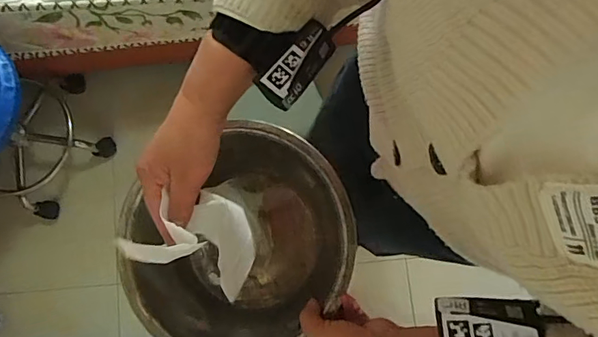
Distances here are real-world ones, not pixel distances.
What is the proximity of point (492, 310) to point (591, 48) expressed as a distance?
0.23 metres

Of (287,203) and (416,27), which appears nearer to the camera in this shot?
(416,27)

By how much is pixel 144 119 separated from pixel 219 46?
3.780 ft

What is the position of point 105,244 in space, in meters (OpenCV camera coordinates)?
(-0.561, 0.219, 1.313)

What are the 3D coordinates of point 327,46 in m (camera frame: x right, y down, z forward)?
(0.021, -0.097, 0.370)

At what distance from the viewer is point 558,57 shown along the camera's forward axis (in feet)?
0.68

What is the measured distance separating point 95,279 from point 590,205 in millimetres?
1311

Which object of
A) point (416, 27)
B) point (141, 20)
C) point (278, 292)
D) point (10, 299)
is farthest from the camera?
point (10, 299)

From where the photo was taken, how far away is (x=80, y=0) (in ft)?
2.95

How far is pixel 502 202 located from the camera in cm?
24.7

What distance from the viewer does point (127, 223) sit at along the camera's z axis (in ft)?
1.65

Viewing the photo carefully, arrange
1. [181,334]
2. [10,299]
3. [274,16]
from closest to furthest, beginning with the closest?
1. [274,16]
2. [181,334]
3. [10,299]

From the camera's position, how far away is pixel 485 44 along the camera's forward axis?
0.754 feet

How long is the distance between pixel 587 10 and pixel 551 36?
18 millimetres

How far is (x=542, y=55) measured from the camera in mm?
212

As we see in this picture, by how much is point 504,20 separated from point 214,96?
220 mm

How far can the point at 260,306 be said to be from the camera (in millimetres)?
566

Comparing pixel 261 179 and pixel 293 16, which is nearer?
pixel 293 16

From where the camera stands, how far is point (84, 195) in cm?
129.7

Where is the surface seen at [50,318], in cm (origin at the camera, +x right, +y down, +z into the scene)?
(-69.0, 41.4, 125.0)

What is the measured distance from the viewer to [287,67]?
1.176ft

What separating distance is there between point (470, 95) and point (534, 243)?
84mm

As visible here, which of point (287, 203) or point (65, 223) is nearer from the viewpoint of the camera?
point (287, 203)
